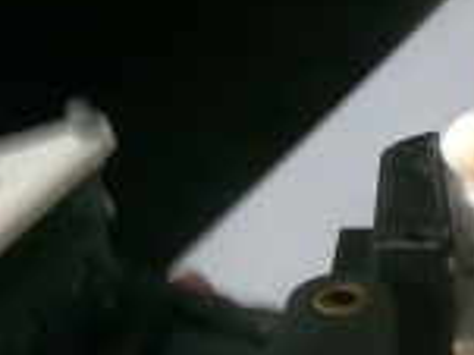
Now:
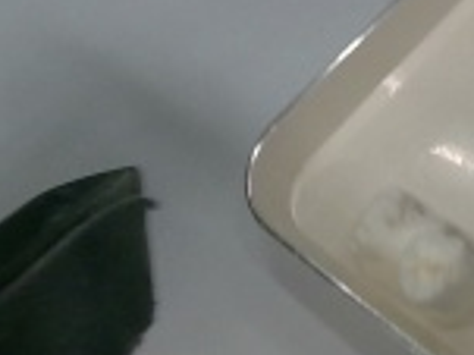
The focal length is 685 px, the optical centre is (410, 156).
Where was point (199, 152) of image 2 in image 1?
out of view
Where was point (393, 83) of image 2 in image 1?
out of view
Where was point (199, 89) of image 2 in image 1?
out of view
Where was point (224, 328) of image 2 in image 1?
out of view
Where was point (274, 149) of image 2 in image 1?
out of view
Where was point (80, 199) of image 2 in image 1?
on the gripper
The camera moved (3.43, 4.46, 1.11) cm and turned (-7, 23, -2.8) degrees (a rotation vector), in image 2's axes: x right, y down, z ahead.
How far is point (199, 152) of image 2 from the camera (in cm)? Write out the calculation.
In image 1: out of view, so can't triangulate
Estimated depth ≈ 25.7 cm
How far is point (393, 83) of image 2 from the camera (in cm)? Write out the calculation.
In image 1: out of view, so can't triangulate
Estimated depth ≈ 24.9 cm
